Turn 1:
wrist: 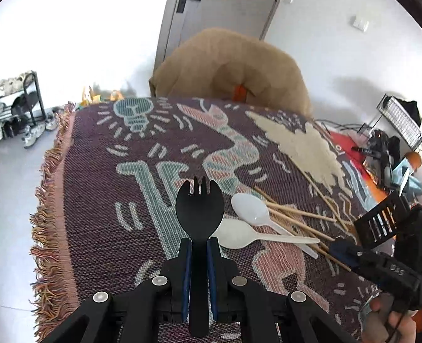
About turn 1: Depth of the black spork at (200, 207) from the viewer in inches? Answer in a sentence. That's 4.7 inches.
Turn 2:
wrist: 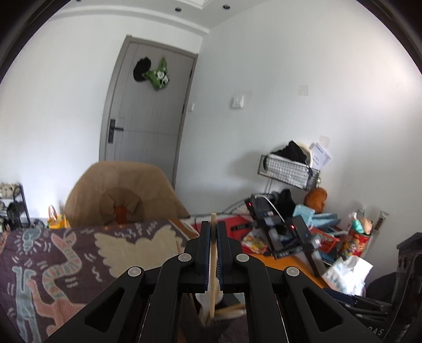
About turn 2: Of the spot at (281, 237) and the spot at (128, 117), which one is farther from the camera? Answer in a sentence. I think the spot at (128, 117).
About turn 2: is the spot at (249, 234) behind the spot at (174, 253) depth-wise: Yes.
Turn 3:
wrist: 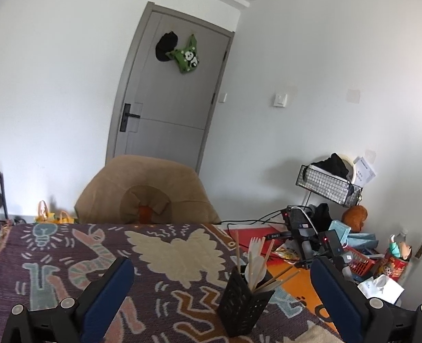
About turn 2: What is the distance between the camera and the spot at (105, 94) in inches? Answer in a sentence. Its depth is about 43.7 inches.
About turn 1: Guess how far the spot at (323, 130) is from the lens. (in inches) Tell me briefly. Looks like 21.6 inches.
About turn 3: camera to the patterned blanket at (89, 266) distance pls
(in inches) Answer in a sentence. I'd say 14.9 inches.
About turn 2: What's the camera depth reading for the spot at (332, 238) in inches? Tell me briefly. 17.9 inches or so.
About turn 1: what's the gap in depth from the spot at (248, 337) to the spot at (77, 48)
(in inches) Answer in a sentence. It's 36.1 inches deeper.
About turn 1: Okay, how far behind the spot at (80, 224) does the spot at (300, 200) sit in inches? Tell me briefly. Close to 5.1 inches.
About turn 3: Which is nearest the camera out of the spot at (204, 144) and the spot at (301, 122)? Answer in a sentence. The spot at (301, 122) is closest.
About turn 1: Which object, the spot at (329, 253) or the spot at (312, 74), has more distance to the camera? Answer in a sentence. My answer is the spot at (312, 74).
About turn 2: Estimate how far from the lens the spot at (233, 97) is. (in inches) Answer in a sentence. It's roughly 41.8 inches from the lens.
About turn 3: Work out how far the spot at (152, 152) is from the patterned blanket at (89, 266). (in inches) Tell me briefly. Approximately 58.1 inches.
